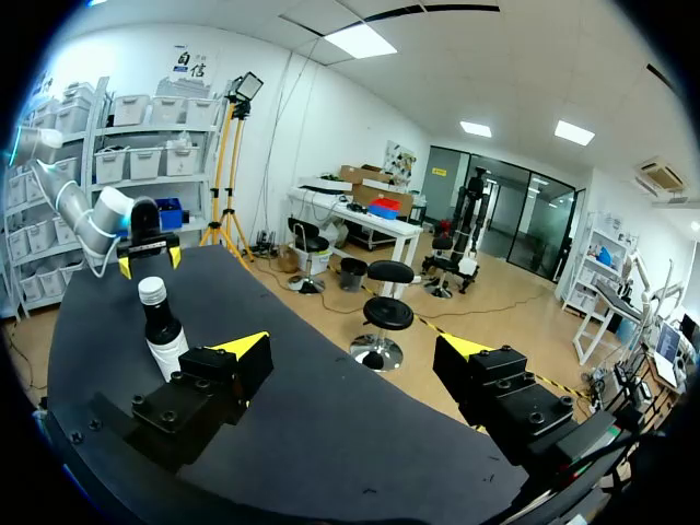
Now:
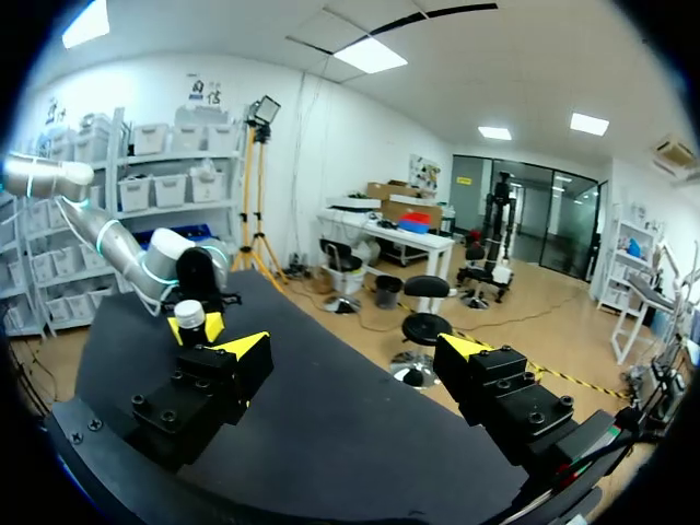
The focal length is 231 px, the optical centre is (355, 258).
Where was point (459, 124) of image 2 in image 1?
[442, 116]
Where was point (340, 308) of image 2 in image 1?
[304, 288]
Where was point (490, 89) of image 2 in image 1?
[477, 86]
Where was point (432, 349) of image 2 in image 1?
[395, 335]
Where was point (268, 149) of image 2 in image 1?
[246, 125]
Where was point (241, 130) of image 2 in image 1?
[220, 105]
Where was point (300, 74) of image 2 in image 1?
[287, 53]
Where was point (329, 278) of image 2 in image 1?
[295, 257]
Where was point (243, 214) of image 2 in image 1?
[214, 190]
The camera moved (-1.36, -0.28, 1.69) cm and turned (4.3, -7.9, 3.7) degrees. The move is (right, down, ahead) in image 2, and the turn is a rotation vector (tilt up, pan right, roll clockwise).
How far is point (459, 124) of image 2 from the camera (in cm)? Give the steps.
Same point in image 1: (442, 116)
Lens distortion: too large to triangulate
Depth by eye ≈ 340.2 cm
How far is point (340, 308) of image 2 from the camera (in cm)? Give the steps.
Same point in image 1: (304, 288)
Lens distortion: small
With the camera's turn undone = (304, 288) rotated by (-4.3, 7.9, -3.7) degrees = (339, 307)
Shift in x = 339 − 340 = -1 px, too small to triangulate
Depth by eye ≈ 211.5 cm
